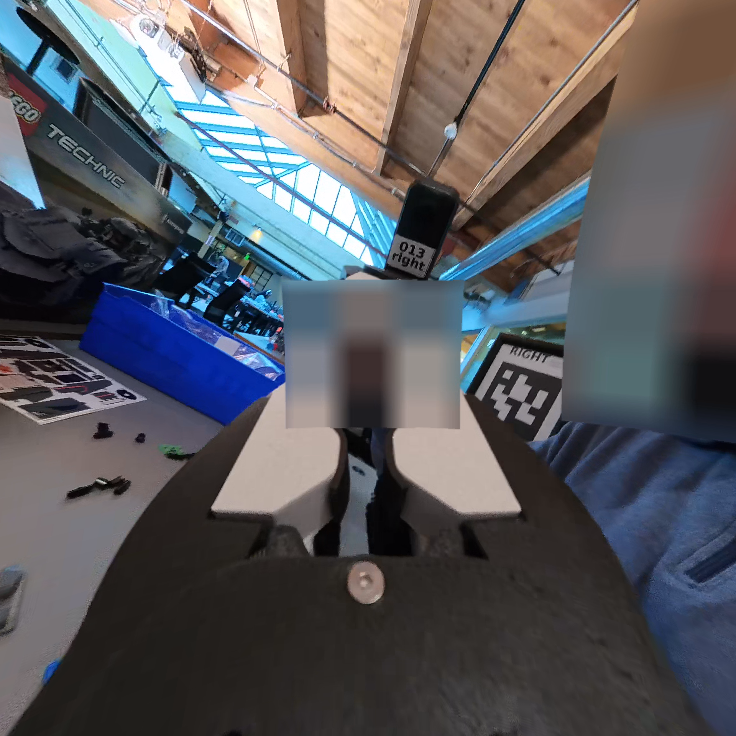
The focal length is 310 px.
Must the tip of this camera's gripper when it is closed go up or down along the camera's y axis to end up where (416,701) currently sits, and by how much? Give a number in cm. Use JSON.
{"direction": "down", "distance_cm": 5.7}

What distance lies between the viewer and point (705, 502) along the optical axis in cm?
21.8

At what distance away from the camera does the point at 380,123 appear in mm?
3691

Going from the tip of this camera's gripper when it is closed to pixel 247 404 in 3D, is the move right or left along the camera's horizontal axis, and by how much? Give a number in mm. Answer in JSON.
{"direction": "left", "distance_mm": 189}

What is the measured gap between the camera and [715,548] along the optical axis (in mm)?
199

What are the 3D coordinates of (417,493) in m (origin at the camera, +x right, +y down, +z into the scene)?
(0.011, 0.027, 0.067)

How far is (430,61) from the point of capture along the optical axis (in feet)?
8.823

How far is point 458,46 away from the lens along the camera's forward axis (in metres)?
2.456

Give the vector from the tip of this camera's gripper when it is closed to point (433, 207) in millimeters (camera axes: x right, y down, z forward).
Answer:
(55, -118, 107)

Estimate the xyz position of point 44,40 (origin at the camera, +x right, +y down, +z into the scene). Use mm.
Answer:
(-2753, -2789, 2629)

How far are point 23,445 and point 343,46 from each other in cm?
423.9

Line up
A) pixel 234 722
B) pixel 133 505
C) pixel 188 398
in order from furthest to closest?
pixel 188 398, pixel 133 505, pixel 234 722

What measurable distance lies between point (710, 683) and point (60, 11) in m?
7.708

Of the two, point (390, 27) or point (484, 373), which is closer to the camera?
point (484, 373)

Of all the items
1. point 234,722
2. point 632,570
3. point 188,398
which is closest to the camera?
point 234,722

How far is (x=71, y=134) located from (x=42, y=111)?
3.6 cm

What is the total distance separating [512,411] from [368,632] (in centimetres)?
71.7

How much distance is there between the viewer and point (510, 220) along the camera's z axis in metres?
3.858

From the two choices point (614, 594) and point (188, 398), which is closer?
point (614, 594)

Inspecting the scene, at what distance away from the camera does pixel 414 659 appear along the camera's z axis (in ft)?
0.136

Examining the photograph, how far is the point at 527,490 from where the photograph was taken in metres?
0.067

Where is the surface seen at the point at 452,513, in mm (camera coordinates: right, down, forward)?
(17, 30, 63)

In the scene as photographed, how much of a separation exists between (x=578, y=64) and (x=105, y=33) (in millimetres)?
6213

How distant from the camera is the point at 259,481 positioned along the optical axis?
69mm

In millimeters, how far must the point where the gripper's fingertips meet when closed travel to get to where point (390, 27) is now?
3787

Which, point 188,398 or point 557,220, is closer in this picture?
point 188,398

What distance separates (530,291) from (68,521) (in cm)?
448.3
